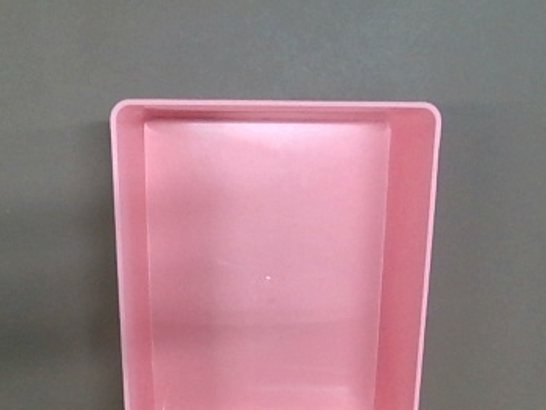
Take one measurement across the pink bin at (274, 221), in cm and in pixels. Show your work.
True span ≈ 24.5 cm
Edges: (119, 297), (424, 297)
Span in pixels = 424 − 119 = 305 px
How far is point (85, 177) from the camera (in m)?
0.535
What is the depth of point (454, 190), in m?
0.556
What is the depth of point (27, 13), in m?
0.499
